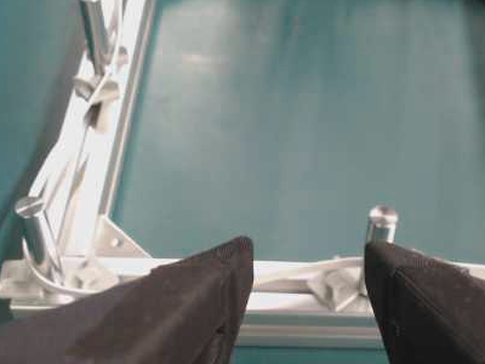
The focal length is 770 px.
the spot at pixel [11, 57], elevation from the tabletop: 0 cm
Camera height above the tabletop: 32 cm
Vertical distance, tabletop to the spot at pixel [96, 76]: 3 cm
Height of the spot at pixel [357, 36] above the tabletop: 0 cm
